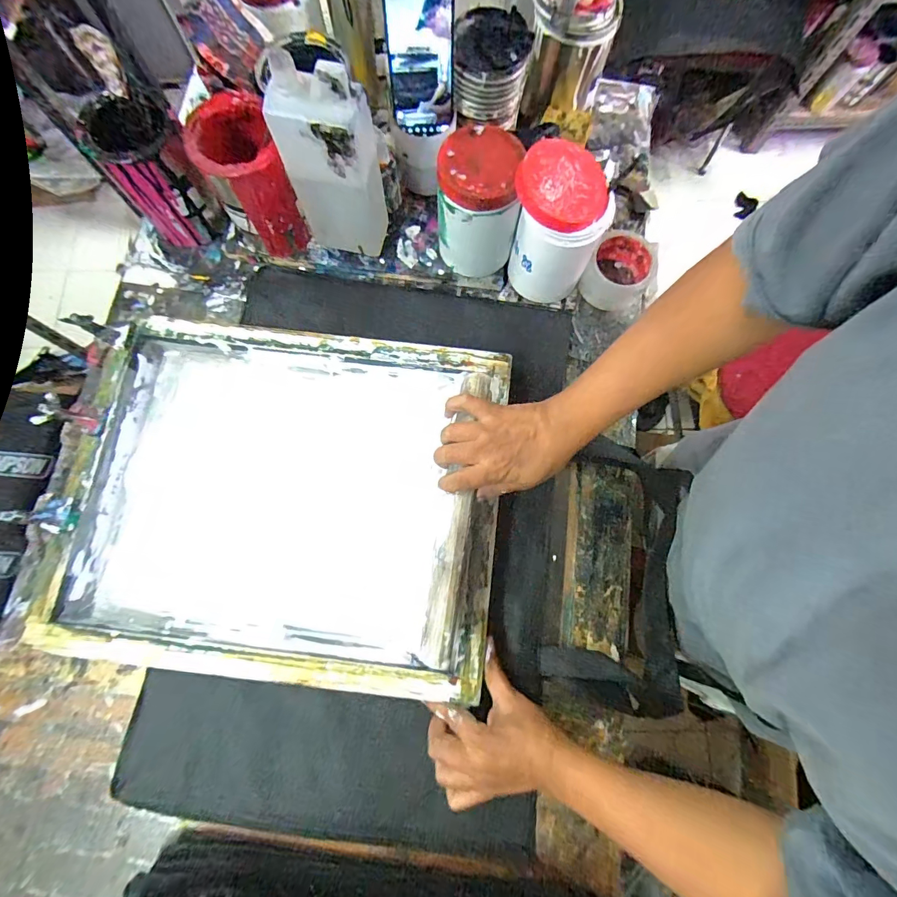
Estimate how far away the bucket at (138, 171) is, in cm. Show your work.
Edges: (95, 97), (213, 239)
True size ≈ 24.0 cm
Size in pixels = √((213 - 95)² + (239 - 97)²) = 185 px
Focal length ≈ 420 px
Depth = focal length · true size / size in pixels = 420 · 24.0 / 185 = 54.5 cm
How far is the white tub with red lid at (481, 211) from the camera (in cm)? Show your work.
Edges: (484, 125), (469, 278)
True size ≈ 19.3 cm
Size in pixels = √((484 - 469)² + (278 - 125)²) = 154 px
Depth = focal length · true size / size in pixels = 420 · 19.3 / 154 = 52.6 cm
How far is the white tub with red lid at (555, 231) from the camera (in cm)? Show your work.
Edges: (564, 138), (549, 304)
True size ≈ 21.1 cm
Size in pixels = √((564 - 549)² + (304 - 138)²) = 167 px
Depth = focal length · true size / size in pixels = 420 · 21.1 / 167 = 53.1 cm
